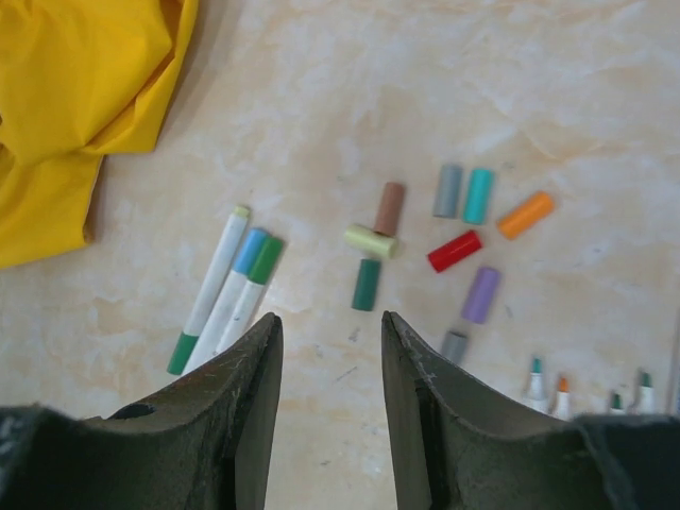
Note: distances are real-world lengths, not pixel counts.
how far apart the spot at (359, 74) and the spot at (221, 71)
10.4 centimetres
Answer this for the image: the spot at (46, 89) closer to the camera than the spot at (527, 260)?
No
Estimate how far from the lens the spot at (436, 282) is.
26.7 centimetres
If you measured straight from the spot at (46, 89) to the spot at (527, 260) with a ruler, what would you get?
32.9 centimetres
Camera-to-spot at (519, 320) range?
25.1 centimetres
